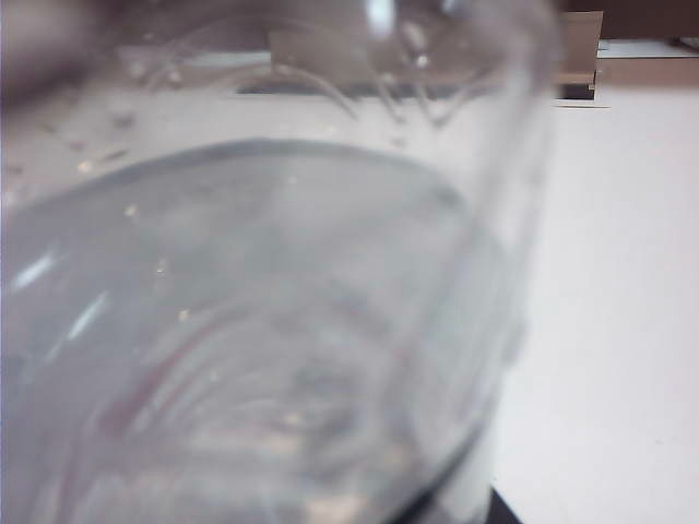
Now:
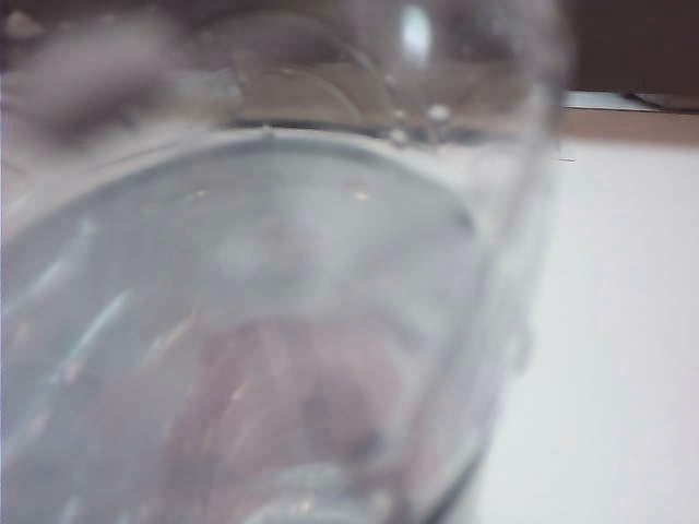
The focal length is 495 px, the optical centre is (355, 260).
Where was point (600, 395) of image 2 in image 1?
[609, 323]
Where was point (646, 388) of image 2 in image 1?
[659, 316]
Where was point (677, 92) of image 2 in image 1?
out of view
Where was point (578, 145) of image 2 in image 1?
[615, 93]
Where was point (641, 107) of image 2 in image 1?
[686, 54]
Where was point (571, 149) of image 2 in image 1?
[606, 96]
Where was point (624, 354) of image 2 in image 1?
[640, 286]
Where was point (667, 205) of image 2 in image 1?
out of view
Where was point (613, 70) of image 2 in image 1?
[654, 14]
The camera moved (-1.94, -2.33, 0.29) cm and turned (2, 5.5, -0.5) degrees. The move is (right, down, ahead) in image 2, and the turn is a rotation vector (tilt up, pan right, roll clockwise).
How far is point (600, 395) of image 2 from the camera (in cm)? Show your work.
In image 1: (609, 323)
Lens distortion: small
Without the rotation = (609, 323) rotated by (-2, -5.5, 0.5) degrees = (552, 340)
Parallax in y = 340 - 395 = -55 px
Pixels from centre = 340 - 260 = 80 px
Depth = (focal length * move down - pixels from centre * move ahead) / parallax = (495 * (-2.33) - 80 * 0.29) / (-55) = (-1153.35 - 23.2) / (-55) = -1176.55 / (-55) = 21.4 cm
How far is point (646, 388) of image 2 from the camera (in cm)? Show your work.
In image 1: (659, 316)
Lens distortion: small
Without the rotation = (659, 316) rotated by (-2, -5.5, 0.5) degrees = (598, 333)
Parallax in y = 333 - 388 = -55 px
Pixels from centre = 333 - 260 = 73 px
Depth = (focal length * move down - pixels from centre * move ahead) / parallax = (495 * (-2.33) - 73 * 0.29) / (-55) = (-1153.35 - 21.17) / (-55) = -1174.52 / (-55) = 21.4 cm
